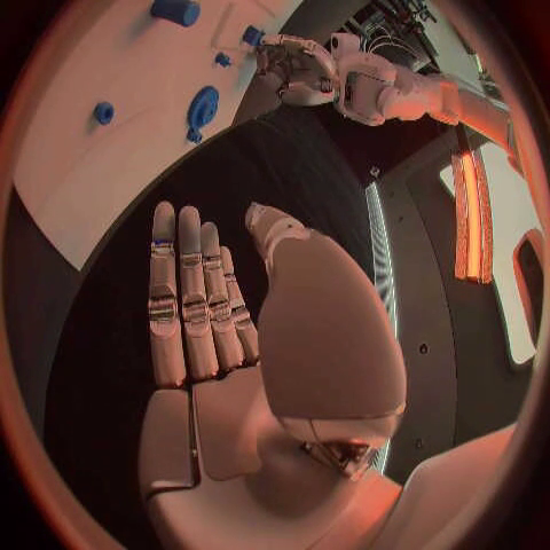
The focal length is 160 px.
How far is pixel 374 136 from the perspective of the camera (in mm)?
1581

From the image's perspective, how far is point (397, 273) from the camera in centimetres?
136.5

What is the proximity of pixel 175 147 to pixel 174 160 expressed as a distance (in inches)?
1.01

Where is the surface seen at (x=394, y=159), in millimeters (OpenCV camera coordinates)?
(1872, -1391, 1666)

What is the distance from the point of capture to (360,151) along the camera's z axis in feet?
5.937

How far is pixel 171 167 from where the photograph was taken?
20.9 cm

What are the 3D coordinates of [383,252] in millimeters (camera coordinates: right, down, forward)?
(1375, -211, 1611)

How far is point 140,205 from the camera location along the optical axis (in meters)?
0.177

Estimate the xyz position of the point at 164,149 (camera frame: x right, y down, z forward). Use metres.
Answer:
(-0.154, -0.144, 0.165)

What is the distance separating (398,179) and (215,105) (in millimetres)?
2561

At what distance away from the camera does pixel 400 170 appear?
161.6cm

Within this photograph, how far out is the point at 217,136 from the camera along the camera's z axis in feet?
0.975

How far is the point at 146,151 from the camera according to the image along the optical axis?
13.3cm

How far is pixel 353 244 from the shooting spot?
1.360m

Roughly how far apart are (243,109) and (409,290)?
5.727 ft

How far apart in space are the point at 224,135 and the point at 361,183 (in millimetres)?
2626
